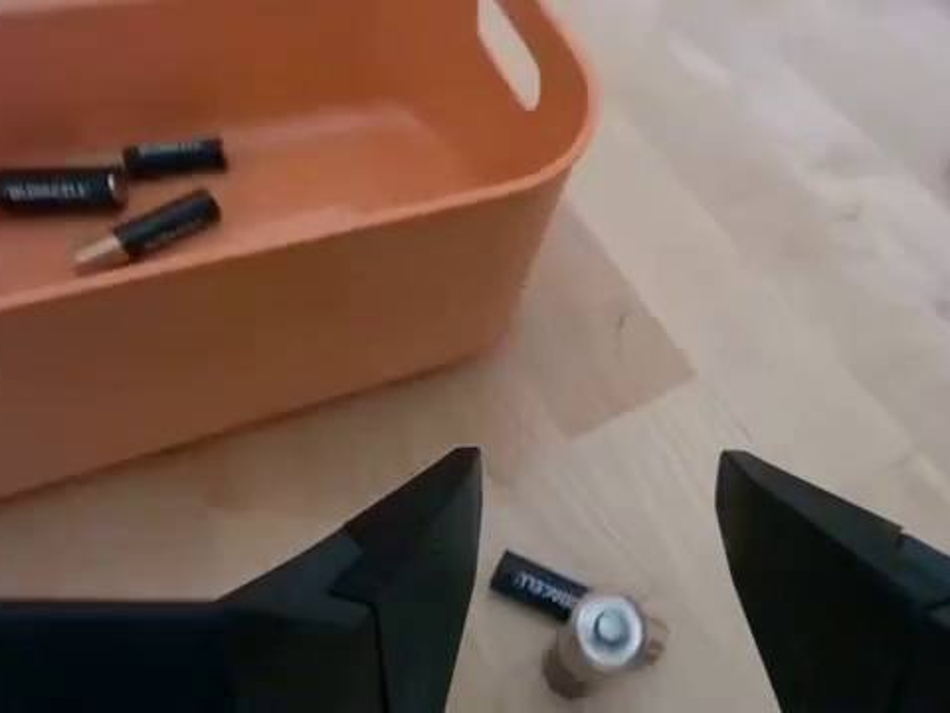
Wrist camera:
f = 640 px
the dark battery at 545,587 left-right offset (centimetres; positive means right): -1
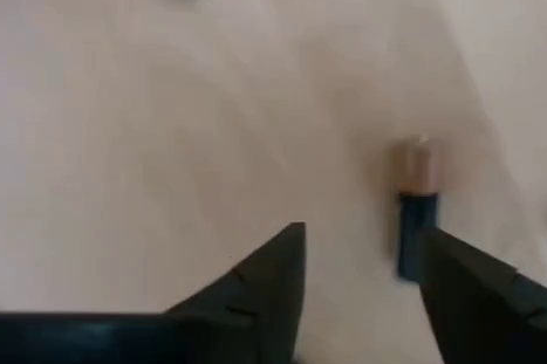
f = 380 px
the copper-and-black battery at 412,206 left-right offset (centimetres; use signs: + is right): +2
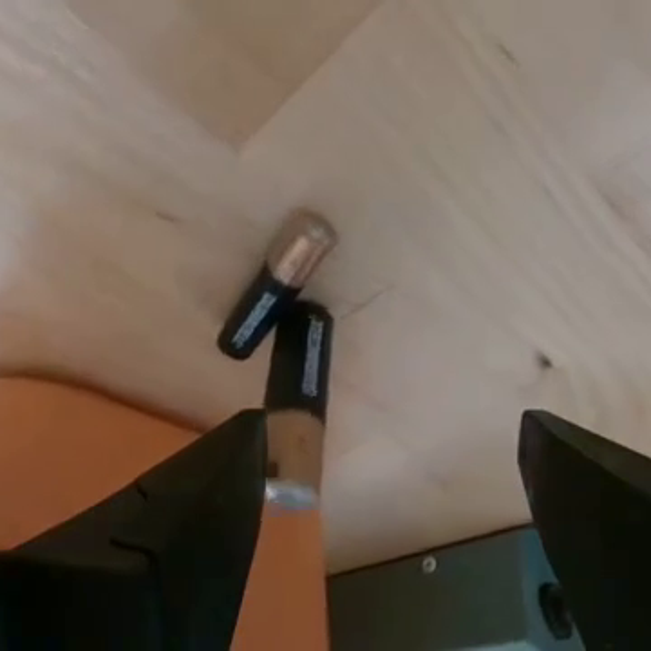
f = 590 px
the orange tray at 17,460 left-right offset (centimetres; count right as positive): -9
